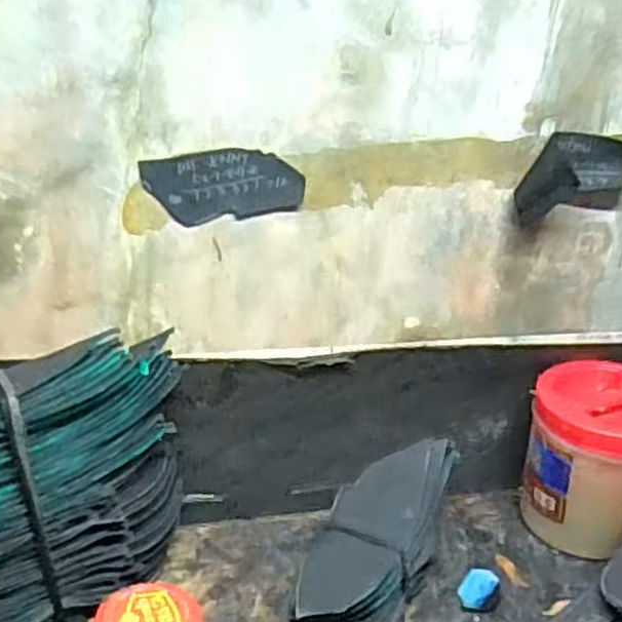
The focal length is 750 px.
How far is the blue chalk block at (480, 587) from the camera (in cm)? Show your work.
Edges: (478, 567), (478, 612)
Real size ≈ 3.5 cm
Apparent size = 612 - 567 = 45 px
Depth = focal length × real size / apparent size = 750 × 3.5 / 45 = 58.3 cm
